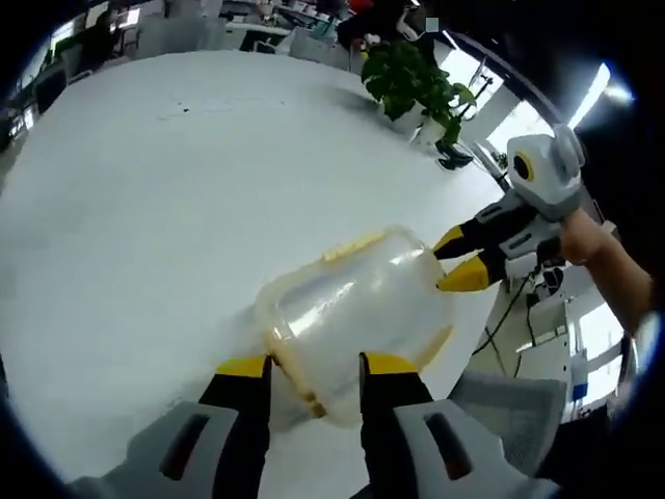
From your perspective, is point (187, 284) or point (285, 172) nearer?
point (187, 284)

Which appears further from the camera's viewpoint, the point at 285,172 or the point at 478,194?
the point at 478,194

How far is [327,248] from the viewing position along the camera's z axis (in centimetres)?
25.2

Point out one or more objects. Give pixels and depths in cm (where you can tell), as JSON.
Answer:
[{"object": "clear container", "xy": [348, 312]}, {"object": "plain white table", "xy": [135, 198]}, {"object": "potted plant", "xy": [417, 83], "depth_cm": 43.5}]

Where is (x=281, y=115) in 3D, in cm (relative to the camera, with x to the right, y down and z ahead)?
(-9.1, -26.5, 36.6)

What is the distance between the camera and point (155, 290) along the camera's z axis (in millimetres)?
151

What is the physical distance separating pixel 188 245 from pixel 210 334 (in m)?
0.088

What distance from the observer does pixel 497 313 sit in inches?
65.03

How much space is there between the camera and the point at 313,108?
17.17 inches

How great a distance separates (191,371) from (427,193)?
0.505m

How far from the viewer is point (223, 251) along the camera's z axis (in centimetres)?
19.9

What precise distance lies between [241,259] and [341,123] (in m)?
0.406

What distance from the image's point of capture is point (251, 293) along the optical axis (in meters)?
0.191

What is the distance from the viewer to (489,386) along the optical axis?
7.94 inches

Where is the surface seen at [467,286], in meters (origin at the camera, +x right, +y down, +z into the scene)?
(0.121, 0.030, 0.162)

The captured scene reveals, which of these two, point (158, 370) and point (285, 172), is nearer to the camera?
point (158, 370)

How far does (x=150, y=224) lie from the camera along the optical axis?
174 millimetres
